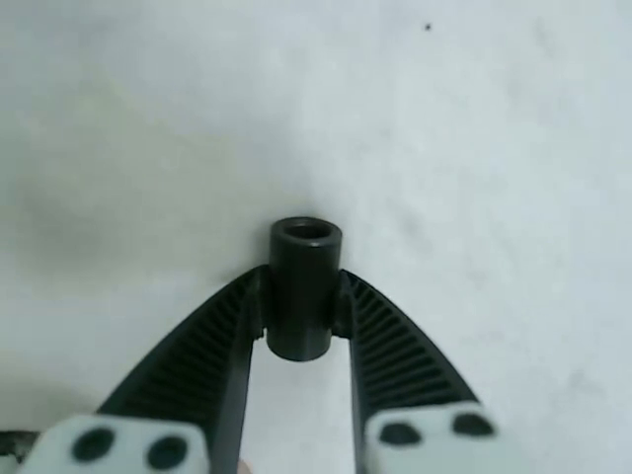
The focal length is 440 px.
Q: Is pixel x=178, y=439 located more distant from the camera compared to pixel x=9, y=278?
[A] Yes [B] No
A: B
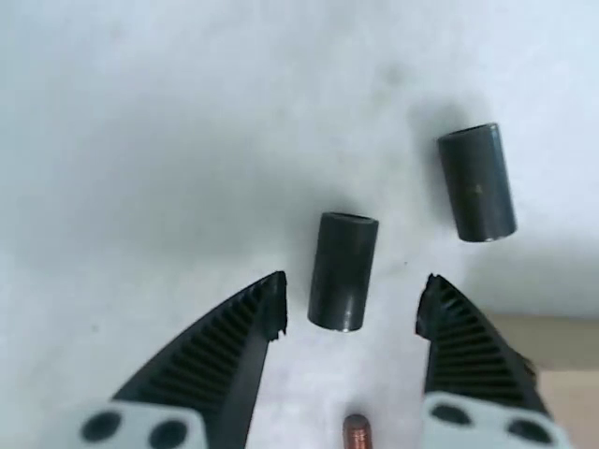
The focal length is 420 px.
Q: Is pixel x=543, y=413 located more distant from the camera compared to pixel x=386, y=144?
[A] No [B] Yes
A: A
